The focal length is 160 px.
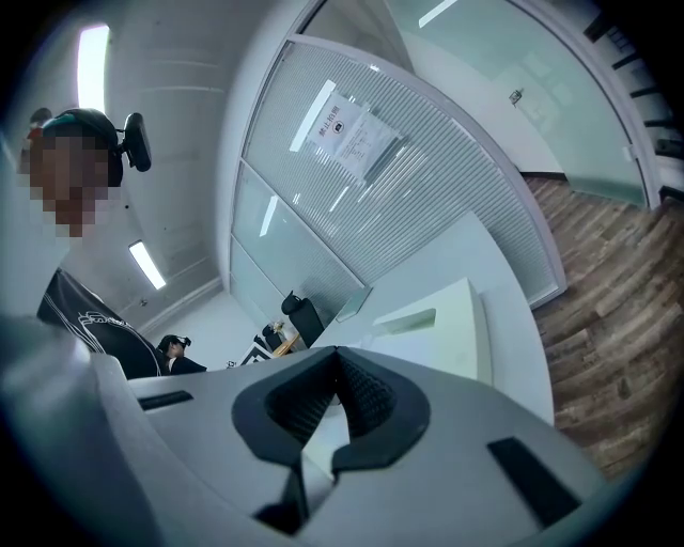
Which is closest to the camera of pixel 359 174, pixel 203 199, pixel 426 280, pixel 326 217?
pixel 426 280

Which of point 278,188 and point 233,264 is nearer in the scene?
point 278,188

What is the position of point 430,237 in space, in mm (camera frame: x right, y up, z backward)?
(506, 181, -818)

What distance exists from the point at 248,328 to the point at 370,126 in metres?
4.221

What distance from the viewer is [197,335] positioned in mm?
2778

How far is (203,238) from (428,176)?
4.082 m

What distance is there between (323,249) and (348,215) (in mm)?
375

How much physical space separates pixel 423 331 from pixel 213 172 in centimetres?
265.6

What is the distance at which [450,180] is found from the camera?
2.085 feet

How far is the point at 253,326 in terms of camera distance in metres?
3.536

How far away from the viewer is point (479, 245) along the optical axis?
1.210 feet

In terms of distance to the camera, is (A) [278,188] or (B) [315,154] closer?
(B) [315,154]

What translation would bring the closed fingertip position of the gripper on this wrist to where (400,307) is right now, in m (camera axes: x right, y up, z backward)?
(0.208, -0.068, -0.398)

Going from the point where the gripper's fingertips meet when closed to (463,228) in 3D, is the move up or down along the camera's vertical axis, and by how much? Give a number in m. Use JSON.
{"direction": "up", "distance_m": 0.222}

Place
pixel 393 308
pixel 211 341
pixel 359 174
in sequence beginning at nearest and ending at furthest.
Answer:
1. pixel 393 308
2. pixel 359 174
3. pixel 211 341

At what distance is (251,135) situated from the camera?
1081 mm

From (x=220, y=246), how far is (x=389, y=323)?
3101 millimetres

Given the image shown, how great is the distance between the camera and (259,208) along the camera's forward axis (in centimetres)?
148.1

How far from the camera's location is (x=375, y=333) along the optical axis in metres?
0.488

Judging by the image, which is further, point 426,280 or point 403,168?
point 403,168

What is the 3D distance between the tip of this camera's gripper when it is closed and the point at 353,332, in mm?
583

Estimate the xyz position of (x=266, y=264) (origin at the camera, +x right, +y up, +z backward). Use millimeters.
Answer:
(-894, 72, -1893)

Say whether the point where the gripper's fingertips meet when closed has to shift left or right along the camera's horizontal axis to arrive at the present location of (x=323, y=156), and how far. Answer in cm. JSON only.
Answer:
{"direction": "left", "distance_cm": 9.3}

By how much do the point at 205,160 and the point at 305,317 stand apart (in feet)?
8.232

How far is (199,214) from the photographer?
8.105 feet

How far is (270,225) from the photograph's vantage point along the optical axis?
150.2 centimetres

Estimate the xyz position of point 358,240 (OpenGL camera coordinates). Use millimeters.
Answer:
(133, 200, -1082)
